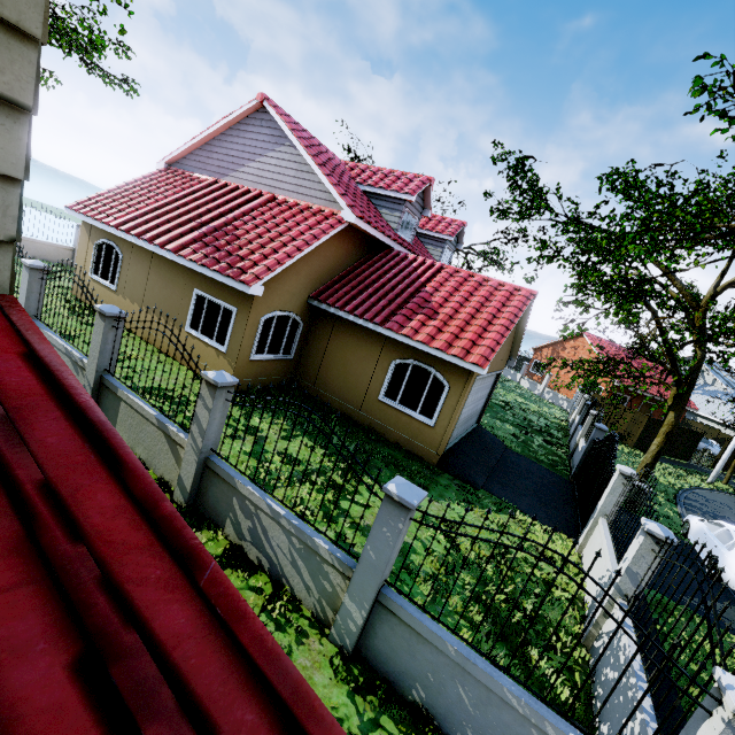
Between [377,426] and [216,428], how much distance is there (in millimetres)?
6734

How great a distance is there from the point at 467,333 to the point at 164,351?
1001 centimetres

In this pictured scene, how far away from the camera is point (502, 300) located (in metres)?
11.9

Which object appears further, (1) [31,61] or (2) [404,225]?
(2) [404,225]

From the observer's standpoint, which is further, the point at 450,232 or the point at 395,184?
the point at 450,232

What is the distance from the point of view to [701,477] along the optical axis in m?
24.4

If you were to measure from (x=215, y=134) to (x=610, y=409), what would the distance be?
3051 cm

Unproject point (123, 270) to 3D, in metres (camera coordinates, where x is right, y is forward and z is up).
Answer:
(-8.96, 13.50, 3.56)

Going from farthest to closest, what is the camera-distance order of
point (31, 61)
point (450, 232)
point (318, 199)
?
1. point (450, 232)
2. point (318, 199)
3. point (31, 61)

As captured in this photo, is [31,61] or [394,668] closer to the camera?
[31,61]

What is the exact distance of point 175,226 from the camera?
40.7ft

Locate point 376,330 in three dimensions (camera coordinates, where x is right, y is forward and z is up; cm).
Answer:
(27, 1137, 115)

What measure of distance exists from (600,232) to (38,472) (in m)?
14.9

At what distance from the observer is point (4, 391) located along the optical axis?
1.15 metres

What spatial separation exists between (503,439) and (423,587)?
11099 mm

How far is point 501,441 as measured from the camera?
615 inches

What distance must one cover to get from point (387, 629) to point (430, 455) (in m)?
6.91

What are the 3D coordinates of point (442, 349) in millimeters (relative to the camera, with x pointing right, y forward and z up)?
(2109, 10305, 499)

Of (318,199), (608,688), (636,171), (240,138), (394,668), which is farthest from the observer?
(240,138)

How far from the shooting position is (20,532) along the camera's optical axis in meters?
0.86

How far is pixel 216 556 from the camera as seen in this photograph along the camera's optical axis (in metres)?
5.42

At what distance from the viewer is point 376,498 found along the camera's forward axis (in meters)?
8.30

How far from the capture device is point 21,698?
2.12 feet
